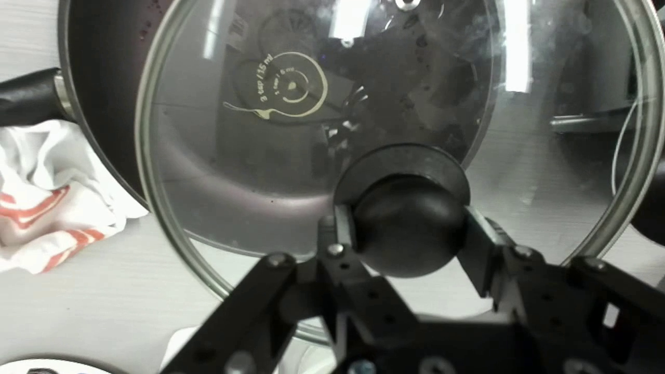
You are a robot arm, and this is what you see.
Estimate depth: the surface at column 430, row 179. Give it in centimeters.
15.9
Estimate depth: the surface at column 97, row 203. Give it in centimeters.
36.6
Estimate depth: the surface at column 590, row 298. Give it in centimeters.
11.4
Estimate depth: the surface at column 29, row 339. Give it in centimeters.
52.8
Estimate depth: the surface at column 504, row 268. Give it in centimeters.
12.1
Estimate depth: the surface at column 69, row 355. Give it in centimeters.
54.7
